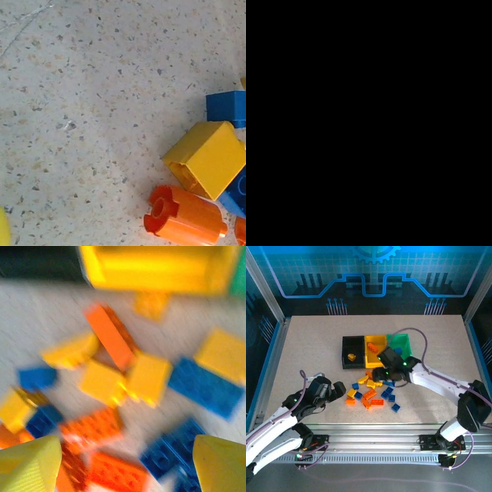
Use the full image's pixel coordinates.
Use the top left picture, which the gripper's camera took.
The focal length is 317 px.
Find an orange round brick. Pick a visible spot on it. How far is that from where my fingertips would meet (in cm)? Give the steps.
Where the fingertips would meet: at (164, 223), depth ~ 9.3 cm
Orange round brick: at (186, 218), depth ~ 18.1 cm
Ahead = object depth - fingertip depth = 18.1 - 9.3 = 8.8 cm
Right of the fingertips ~ 1.4 cm
Down from the fingertips ~ 2.9 cm
Total distance = sqrt(ahead**2 + right**2 + down**2) = sqrt(8.8**2 + 1.4**2 + 2.9**2) = 9.4 cm
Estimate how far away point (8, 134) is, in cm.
17.1
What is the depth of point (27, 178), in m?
0.17
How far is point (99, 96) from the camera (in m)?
0.19
